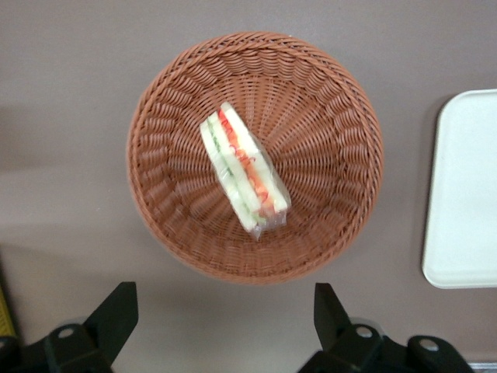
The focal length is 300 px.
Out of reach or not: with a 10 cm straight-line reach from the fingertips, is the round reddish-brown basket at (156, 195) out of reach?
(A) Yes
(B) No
(A) Yes

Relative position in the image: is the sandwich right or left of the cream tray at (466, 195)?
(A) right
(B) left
(B) left

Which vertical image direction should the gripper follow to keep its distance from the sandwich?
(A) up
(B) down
(B) down

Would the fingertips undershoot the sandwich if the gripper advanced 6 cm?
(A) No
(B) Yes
(B) Yes

